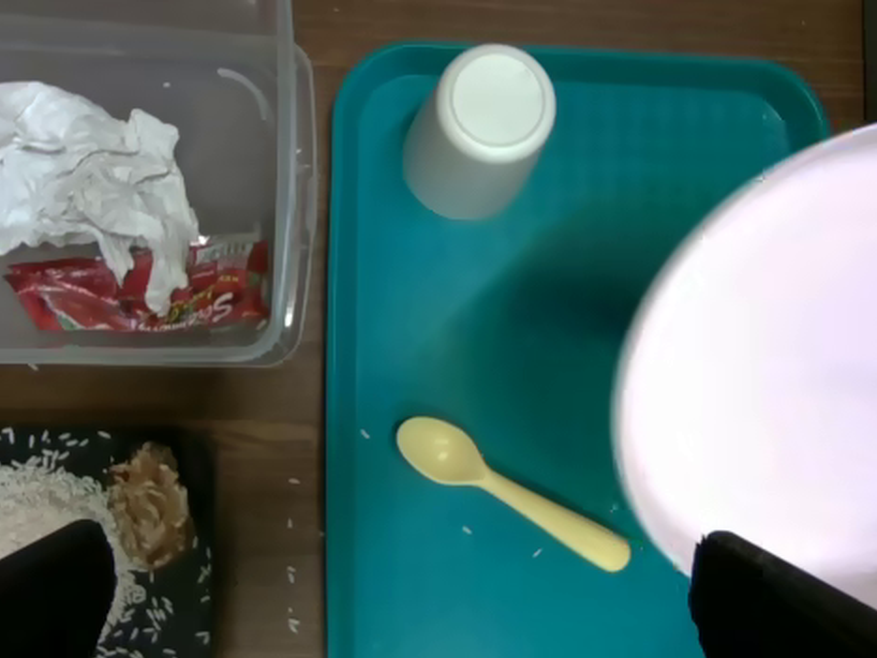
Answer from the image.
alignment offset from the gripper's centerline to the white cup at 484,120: right 1.4 inches, up 1.6 inches
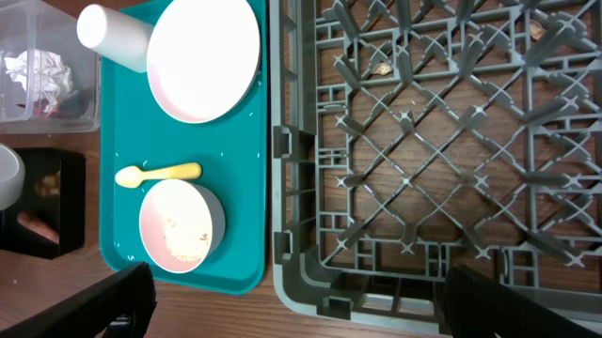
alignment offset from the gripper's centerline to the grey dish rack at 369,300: right 2.4 inches, down 5.7 inches
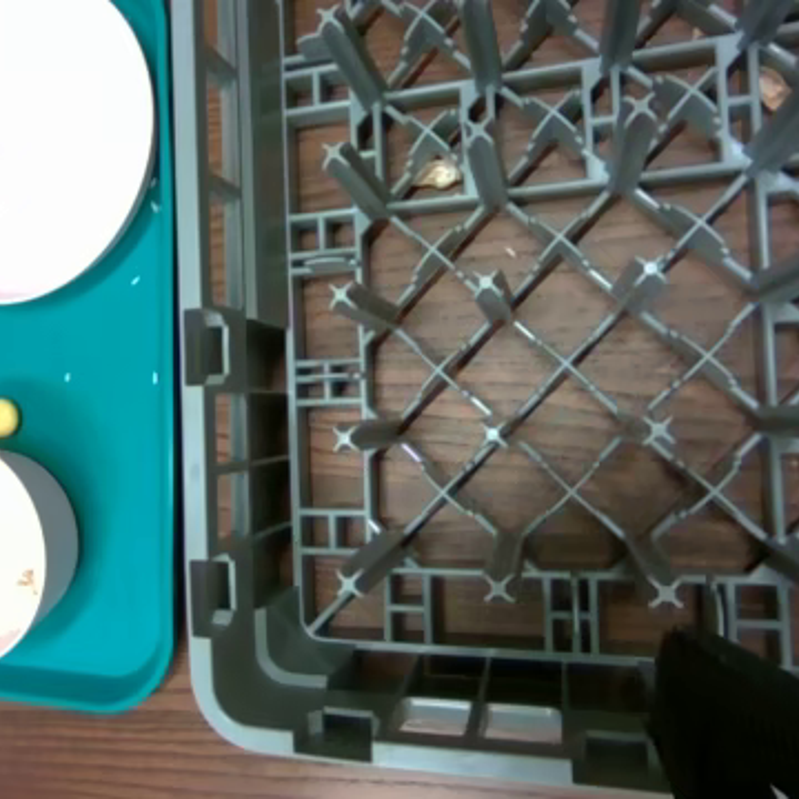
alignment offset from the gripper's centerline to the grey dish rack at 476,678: right 2.8 inches, down 6.7 inches
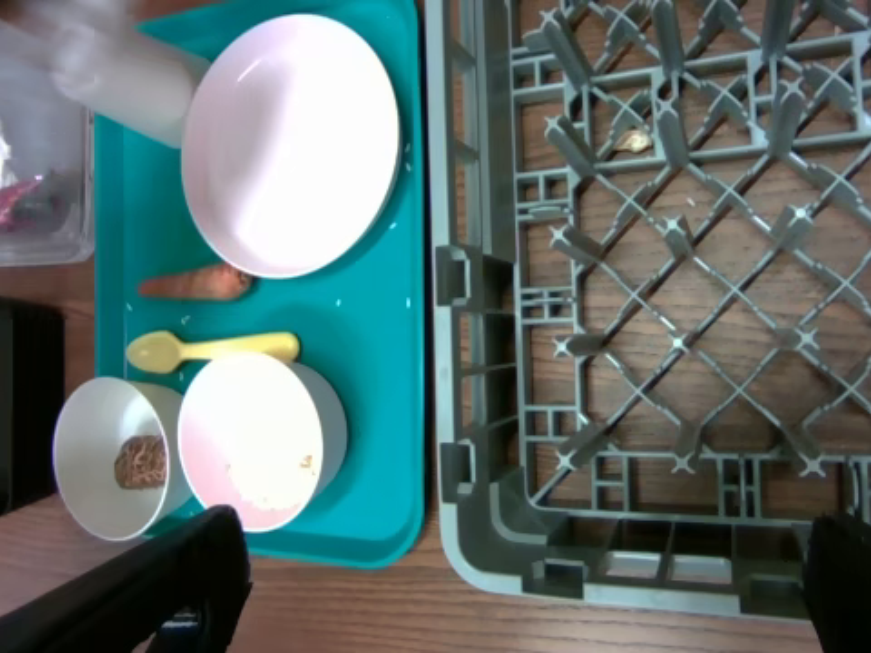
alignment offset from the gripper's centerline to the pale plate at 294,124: left 6.7 inches, up 1.0 inches
